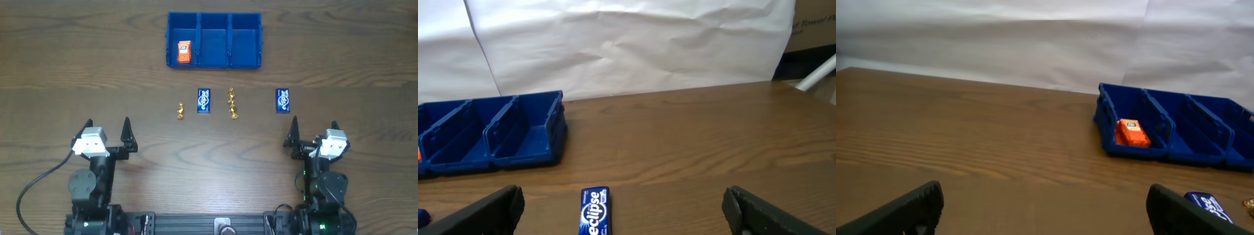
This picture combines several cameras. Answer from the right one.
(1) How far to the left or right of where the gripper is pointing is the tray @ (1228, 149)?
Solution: Right: 11.9 in
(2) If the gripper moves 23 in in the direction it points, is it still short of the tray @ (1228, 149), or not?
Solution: No
